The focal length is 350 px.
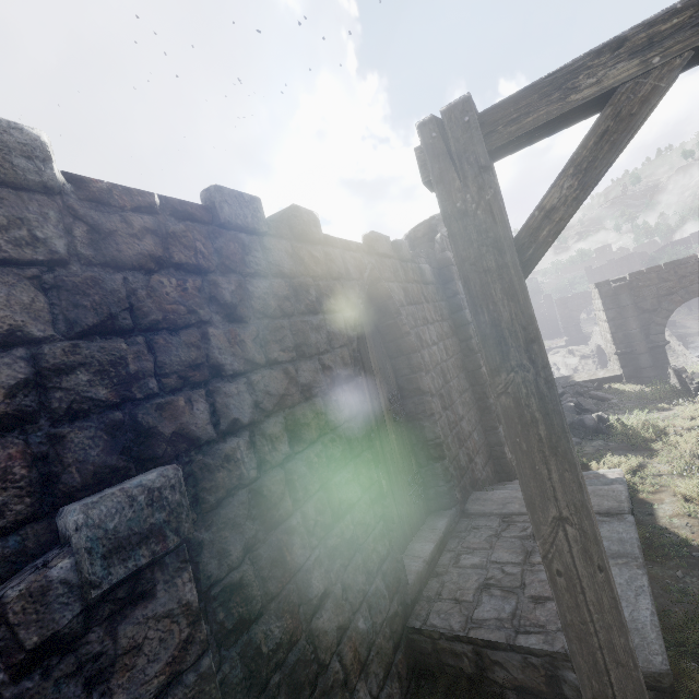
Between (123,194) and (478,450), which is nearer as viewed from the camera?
(123,194)

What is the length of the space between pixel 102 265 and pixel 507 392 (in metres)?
2.40

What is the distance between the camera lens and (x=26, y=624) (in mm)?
1333

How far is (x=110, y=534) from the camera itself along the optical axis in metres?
1.57

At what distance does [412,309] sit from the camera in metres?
6.30

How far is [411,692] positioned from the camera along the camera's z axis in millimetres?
3793

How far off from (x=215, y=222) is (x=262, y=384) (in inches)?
55.3

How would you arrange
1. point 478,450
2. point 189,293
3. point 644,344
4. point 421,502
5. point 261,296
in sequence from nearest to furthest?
point 189,293
point 261,296
point 421,502
point 478,450
point 644,344

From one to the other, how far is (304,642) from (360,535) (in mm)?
1151

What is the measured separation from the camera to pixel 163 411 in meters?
2.19

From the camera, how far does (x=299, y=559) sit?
287cm

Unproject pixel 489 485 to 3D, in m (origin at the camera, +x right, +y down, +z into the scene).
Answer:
(2.92, 2.83, 7.27)

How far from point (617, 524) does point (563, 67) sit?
17.8 ft

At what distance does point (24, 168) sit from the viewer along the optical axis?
183cm

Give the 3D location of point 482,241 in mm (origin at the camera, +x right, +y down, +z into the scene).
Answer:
(658, -534, 1733)

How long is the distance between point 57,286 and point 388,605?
4.21m

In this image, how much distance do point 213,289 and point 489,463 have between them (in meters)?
7.32

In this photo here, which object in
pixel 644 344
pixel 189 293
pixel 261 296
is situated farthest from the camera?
pixel 644 344

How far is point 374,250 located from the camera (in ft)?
17.7

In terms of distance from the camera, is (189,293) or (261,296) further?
(261,296)

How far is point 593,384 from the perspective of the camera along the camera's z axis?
19.1m

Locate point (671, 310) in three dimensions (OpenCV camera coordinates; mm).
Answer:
(15674, -1889, 17031)
